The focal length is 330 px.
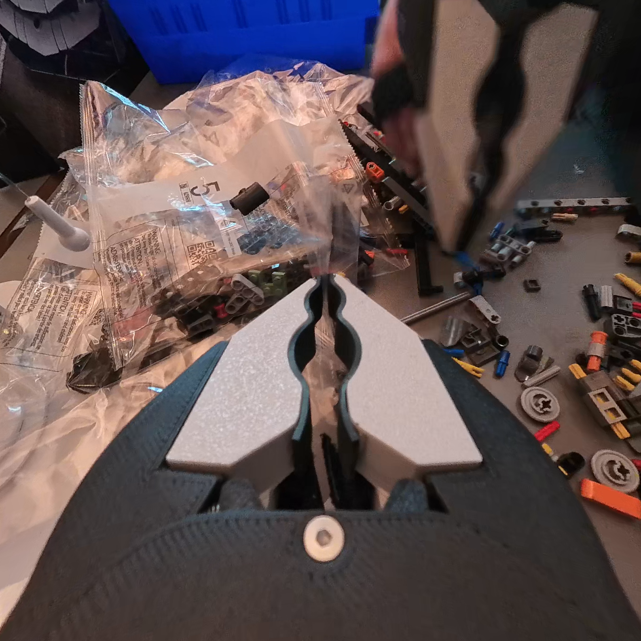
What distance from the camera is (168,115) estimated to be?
0.28 meters

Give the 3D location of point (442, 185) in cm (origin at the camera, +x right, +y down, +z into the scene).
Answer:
(5.6, -6.2, 14.5)

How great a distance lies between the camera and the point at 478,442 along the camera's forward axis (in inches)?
2.65

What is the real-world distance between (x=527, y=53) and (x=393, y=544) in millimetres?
178

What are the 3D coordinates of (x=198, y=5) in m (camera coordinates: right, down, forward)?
(-0.127, -0.331, 0.335)

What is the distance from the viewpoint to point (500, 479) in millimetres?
61

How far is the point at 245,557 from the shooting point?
48 mm

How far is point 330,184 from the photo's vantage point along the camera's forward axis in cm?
23.5

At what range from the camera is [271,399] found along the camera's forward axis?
7.8cm

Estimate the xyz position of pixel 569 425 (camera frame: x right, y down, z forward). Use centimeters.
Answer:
(13.2, 5.5, 17.1)

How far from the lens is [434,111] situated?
5.29 inches

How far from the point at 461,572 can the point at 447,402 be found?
0.116 ft

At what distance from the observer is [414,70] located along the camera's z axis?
0.13 m

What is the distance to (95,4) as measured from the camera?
357 mm

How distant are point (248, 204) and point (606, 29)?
0.19 m

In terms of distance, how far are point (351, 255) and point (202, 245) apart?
9.6cm

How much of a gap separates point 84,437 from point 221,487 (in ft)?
0.59
